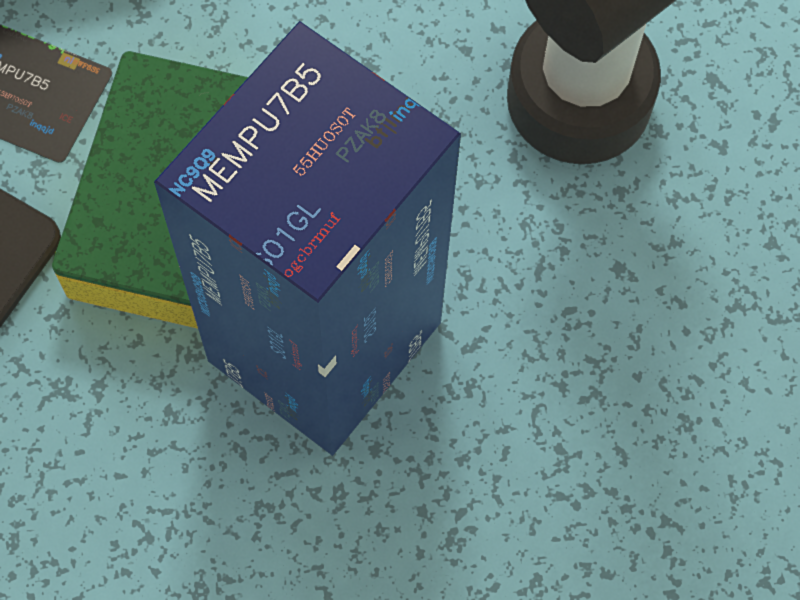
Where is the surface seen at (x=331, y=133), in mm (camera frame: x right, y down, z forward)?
(-24, -57, 583)

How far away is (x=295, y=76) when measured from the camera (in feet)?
1.936

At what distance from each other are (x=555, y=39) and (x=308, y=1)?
0.531 ft

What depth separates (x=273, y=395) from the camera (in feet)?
2.383

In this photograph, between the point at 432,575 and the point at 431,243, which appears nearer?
the point at 431,243

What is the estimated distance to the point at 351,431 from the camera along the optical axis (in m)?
0.748

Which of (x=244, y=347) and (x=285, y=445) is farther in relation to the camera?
(x=285, y=445)

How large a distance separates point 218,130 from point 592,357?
250mm

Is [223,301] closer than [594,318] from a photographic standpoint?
Yes

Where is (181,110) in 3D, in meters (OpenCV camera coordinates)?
(-0.098, -0.085, 0.764)

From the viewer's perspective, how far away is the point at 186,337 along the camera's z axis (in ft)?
2.512

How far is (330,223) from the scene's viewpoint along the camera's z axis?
0.571m

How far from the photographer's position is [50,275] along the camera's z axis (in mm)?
775

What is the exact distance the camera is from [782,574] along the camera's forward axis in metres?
0.732

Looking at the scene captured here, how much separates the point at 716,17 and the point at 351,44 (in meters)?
0.178

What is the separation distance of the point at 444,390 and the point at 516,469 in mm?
48

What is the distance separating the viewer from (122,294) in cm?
74.5
